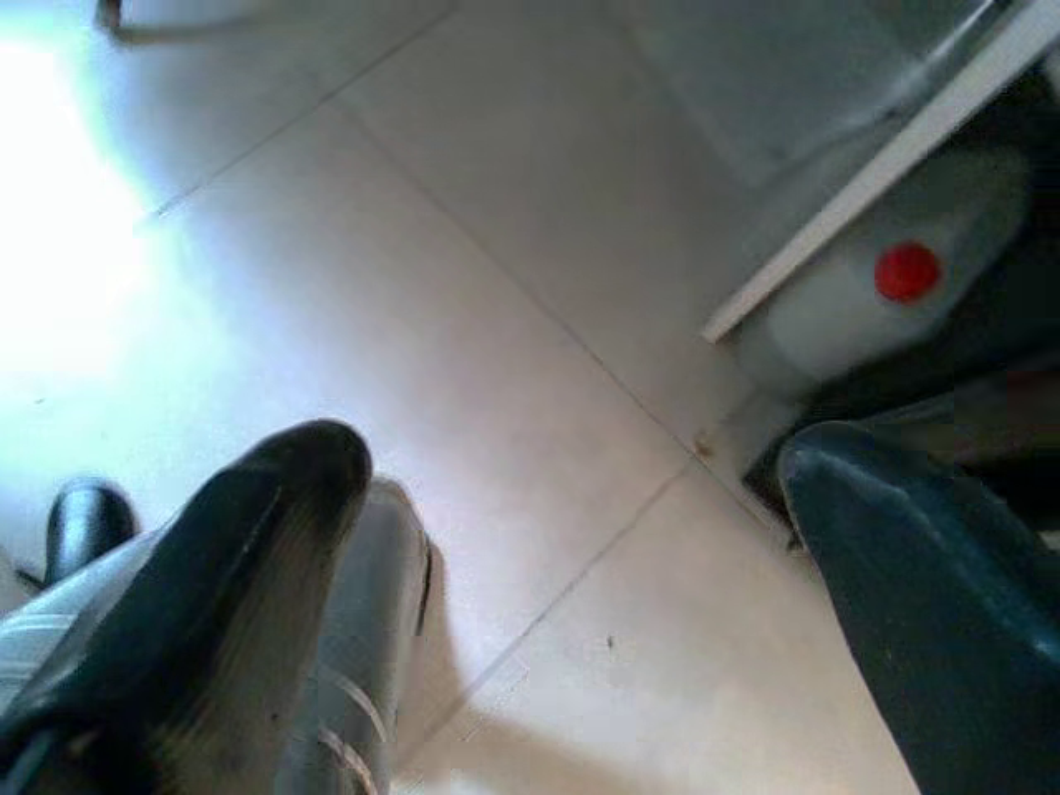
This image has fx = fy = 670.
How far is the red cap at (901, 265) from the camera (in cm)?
50.0
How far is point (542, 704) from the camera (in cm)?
65.4
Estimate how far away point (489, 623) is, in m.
0.657
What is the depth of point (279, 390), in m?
0.664
